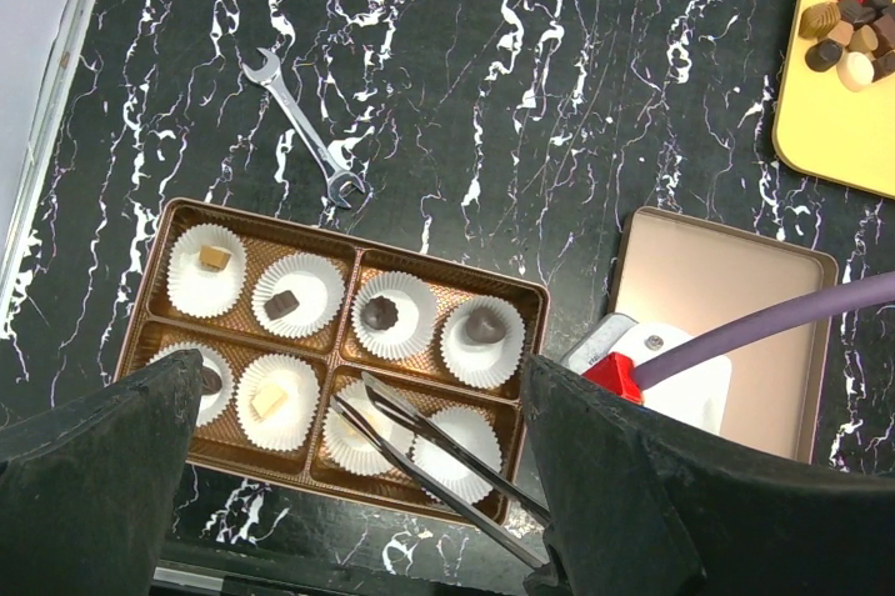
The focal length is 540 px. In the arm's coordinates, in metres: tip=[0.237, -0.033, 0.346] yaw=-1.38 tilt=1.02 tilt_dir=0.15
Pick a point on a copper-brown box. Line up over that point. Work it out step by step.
Copper-brown box: pixel (301, 470)
Where the gripper would land: (339, 374)
Offset right in the picture ~ -0.030 m
Offset up in the picture ~ -0.075 m
Picture right, in the arm's axes = (cos(yaw), sin(yaw)) = (cos(-1.38), sin(-1.38)) = (0.190, -0.982)
Picture up, in the arm's axes = (-sin(yaw), cos(yaw)) = (0.982, 0.190)
Move = offset right * picture right + offset up * picture up = -0.030 * (0.190, -0.982) + (-0.075) * (0.982, 0.190) = (-0.079, 0.015) m
Target = tip + move = (0.237, -0.033) + (-0.079, 0.015) = (0.158, -0.018) m
Distance to move = sqrt((-0.079)**2 + 0.015**2) = 0.080 m
Lined up to begin with (within 0.02 m)? 0.080 >= 0.02, so no
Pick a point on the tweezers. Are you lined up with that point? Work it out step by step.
Tweezers: pixel (390, 402)
Where the gripper would land: (339, 374)
Offset right in the picture ~ 0.041 m
Offset up in the picture ~ -0.023 m
Picture right, in the arm's axes = (cos(yaw), sin(yaw)) = (cos(-1.38), sin(-1.38)) = (0.190, -0.982)
Picture up, in the arm's axes = (-sin(yaw), cos(yaw)) = (0.982, 0.190)
Move = offset right * picture right + offset up * picture up = 0.041 * (0.190, -0.982) + (-0.023) * (0.982, 0.190) = (-0.015, -0.045) m
Target = tip + move = (0.237, -0.033) + (-0.015, -0.045) = (0.222, -0.078) m
Distance to move = sqrt((-0.015)**2 + (-0.045)**2) = 0.047 m
Lined up (within 0.02 m)? 0.047 >= 0.02, so no
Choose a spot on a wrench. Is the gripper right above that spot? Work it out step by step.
Wrench: pixel (265, 76)
Where the gripper would land: (339, 374)
Offset right in the picture ~ -0.071 m
Offset up in the picture ~ 0.274 m
Picture right, in the arm's axes = (cos(yaw), sin(yaw)) = (cos(-1.38), sin(-1.38)) = (0.190, -0.982)
Picture up, in the arm's axes = (-sin(yaw), cos(yaw)) = (0.982, 0.190)
Move = offset right * picture right + offset up * picture up = -0.071 * (0.190, -0.982) + 0.274 * (0.982, 0.190) = (0.256, 0.122) m
Target = tip + move = (0.237, -0.033) + (0.256, 0.122) = (0.493, 0.089) m
Distance to move = sqrt(0.256**2 + 0.122**2) = 0.284 m
Lined up (within 0.02 m)? 0.284 >= 0.02, so no
